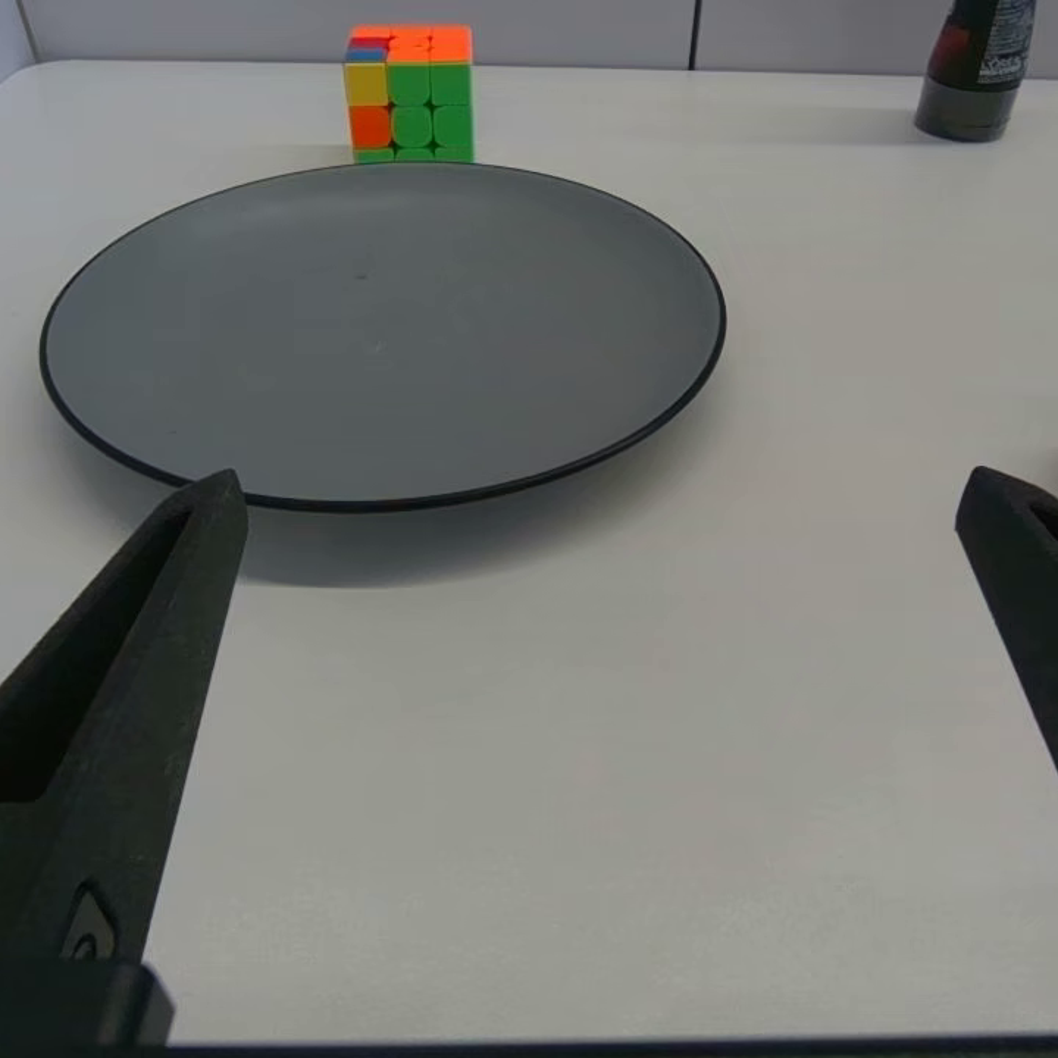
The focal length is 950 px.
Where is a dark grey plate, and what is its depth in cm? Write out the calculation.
Location: (401, 335)
Endpoints: (41, 356), (723, 318)
Size in pixels = √((723 - 41)² + (356 - 318)²) = 683 px
Real size ≈ 21.6 cm
Depth = focal length · real size / size in pixels = 950 · 21.6 / 683 = 30.0 cm
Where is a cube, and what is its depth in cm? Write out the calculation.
Location: (407, 63)
Endpoints: (346, 93), (472, 91)
Size in pixels = √((472 - 346)² + (93 - 91)²) = 126 px
Real size ≈ 5.5 cm
Depth = focal length · real size / size in pixels = 950 · 5.5 / 126 = 41.5 cm
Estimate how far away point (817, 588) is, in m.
0.252
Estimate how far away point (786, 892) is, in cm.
18.9
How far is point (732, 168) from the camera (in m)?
0.468
